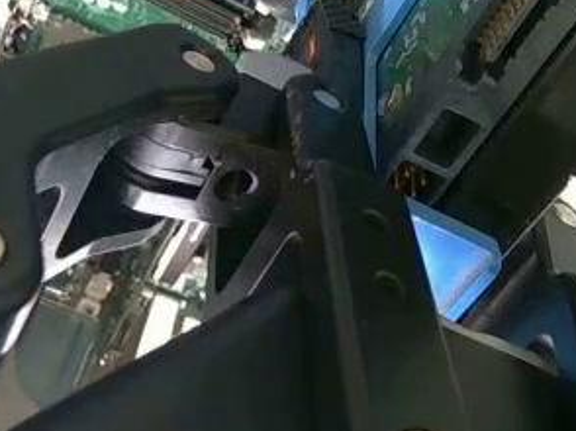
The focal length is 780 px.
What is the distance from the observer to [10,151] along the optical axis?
0.263 ft

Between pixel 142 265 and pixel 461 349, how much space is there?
394 mm

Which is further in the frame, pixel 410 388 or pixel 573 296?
pixel 573 296

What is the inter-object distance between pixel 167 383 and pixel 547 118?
0.07 metres

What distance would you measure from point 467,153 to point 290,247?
35mm

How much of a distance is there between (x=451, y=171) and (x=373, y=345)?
0.05 m

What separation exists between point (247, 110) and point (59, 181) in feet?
0.11

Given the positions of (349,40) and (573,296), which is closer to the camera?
(573,296)

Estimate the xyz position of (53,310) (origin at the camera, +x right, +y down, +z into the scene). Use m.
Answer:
(-0.130, 0.052, 0.453)

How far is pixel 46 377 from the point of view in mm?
428

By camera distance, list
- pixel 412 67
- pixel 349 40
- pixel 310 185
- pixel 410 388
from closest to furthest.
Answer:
pixel 410 388 → pixel 310 185 → pixel 412 67 → pixel 349 40

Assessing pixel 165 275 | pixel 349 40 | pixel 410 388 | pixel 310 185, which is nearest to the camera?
pixel 410 388

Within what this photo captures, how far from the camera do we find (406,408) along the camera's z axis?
69 mm

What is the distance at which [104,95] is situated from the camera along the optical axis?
3.69 inches

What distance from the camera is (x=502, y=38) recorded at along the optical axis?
0.10 meters

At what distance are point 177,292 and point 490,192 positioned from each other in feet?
1.30

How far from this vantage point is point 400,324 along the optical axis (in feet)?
0.25

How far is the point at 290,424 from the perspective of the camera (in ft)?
0.23

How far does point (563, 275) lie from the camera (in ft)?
0.34

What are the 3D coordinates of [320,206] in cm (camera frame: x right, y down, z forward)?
(0.4, -0.1, 9.0)

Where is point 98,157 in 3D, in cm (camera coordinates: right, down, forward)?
(-2.3, -0.7, 9.5)

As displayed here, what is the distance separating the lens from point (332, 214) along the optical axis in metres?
0.09

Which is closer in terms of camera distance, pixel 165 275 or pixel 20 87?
pixel 20 87
